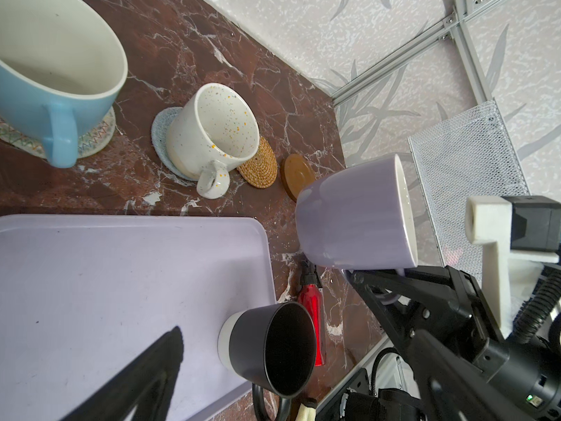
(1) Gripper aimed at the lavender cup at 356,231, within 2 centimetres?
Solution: No
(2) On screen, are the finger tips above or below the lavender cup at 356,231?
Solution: Below
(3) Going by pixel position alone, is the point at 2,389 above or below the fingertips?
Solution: Below
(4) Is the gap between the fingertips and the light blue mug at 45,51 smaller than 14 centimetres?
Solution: No
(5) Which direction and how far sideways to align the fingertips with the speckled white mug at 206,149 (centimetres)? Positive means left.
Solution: 9.5
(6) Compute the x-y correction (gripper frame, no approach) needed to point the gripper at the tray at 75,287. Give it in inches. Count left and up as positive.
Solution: 8.0, -2.8
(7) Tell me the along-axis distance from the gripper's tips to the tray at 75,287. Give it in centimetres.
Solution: 10.8
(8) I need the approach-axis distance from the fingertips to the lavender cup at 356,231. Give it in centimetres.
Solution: 9.1
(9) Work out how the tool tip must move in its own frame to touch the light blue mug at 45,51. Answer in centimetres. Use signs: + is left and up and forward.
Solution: 21.8, 11.1, 18.6
